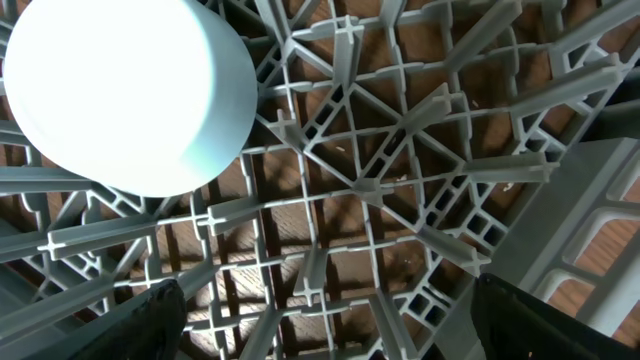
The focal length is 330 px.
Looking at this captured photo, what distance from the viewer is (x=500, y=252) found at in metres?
0.213

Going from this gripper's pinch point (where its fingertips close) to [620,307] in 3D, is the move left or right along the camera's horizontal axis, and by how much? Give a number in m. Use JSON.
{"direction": "right", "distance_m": 0.123}

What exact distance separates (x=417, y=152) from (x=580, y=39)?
120 millimetres

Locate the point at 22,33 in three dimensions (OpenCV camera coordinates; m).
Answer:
(-0.135, -0.066, 0.145)

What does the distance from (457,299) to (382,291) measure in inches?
2.03

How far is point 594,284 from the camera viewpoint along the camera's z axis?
5.69 inches

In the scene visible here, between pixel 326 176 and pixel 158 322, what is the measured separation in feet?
0.525

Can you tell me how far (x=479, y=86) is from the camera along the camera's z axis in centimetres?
22.8

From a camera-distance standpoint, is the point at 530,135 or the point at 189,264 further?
the point at 189,264

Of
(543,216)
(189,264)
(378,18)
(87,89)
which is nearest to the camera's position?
(87,89)

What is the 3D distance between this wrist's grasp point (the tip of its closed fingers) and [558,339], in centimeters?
5.7

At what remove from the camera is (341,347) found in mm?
236

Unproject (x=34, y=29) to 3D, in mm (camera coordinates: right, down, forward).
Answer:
(-129, -67, 144)

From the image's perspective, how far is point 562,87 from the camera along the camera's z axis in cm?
16.8

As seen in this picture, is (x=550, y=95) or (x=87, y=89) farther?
(x=550, y=95)

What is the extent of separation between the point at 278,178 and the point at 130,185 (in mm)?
99

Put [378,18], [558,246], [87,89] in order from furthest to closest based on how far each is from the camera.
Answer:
[378,18] → [558,246] → [87,89]

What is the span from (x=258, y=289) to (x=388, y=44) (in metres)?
0.198

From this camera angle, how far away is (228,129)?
16.6cm

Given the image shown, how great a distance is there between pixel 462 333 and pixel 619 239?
0.140 metres

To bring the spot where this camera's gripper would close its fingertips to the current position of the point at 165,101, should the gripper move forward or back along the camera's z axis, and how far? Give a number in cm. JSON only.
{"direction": "forward", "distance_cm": 4.8}

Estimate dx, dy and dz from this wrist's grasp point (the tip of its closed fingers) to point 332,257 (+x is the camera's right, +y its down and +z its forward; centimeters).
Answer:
(0.8, 2.2, 13.9)

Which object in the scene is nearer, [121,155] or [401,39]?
[121,155]

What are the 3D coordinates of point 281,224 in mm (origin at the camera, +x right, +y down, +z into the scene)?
(-30, 32, 236)

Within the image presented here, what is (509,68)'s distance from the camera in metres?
0.218

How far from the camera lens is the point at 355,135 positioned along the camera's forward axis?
21.3 centimetres

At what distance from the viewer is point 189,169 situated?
0.161 meters
